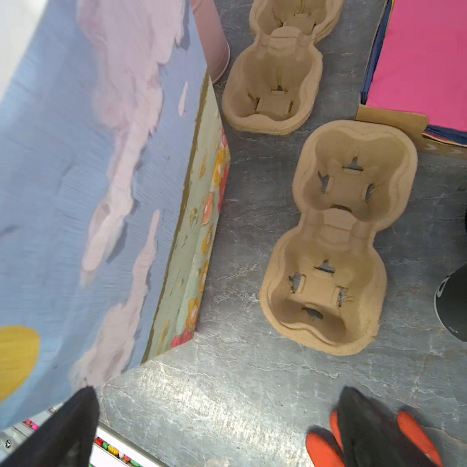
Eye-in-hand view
> Which side of the brown pulp cup carrier is its far side from the gripper, right or left, as the camera sees it?
right
> Taking max over x of the image's centre point and the brown pulp cup carrier, which would be picked, the object or the centre?
the object
